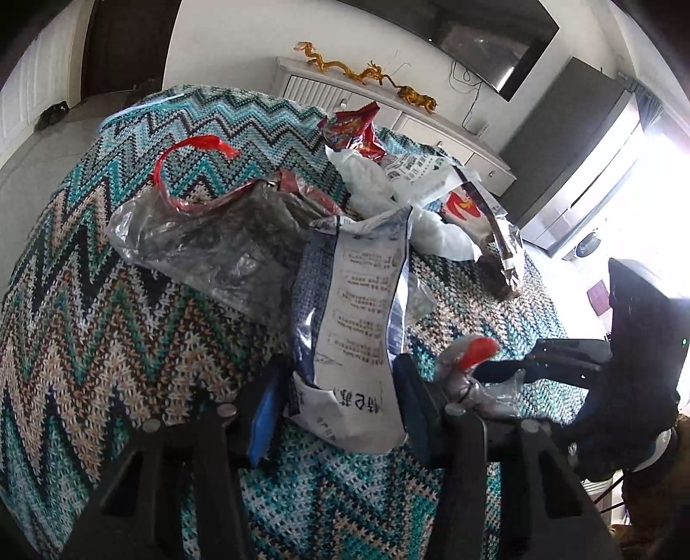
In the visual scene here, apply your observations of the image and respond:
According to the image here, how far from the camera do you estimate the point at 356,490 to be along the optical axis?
9.9 centimetres

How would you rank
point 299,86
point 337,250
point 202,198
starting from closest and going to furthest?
point 337,250 < point 202,198 < point 299,86

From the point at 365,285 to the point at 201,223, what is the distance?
10.1 cm

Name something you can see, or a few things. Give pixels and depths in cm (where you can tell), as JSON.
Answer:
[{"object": "red strip", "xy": [159, 170]}, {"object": "white cabinet", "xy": [388, 104], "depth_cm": 103.5}, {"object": "blue-and-white printed packet", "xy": [354, 328], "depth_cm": 11.6}, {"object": "red snack bag", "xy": [358, 129], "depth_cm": 24.1}, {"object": "zigzag-knit cloth", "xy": [86, 302]}]

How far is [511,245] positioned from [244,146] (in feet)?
0.95

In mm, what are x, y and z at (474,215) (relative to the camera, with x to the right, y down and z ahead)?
(153, -86, 268)

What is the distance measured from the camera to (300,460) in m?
0.10

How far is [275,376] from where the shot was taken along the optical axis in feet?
0.32

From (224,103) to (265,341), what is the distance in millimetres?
315

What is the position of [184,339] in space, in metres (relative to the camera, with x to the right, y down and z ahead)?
(-0.074, 0.023, 0.108)

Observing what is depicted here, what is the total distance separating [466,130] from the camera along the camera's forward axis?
4.942 ft

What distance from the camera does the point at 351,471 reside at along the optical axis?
104 millimetres

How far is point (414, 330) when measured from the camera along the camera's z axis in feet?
0.55

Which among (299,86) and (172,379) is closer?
(172,379)

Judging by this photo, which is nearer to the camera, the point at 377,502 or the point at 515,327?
the point at 377,502

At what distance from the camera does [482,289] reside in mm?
233

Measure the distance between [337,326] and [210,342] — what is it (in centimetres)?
6.1

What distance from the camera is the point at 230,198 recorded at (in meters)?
0.14
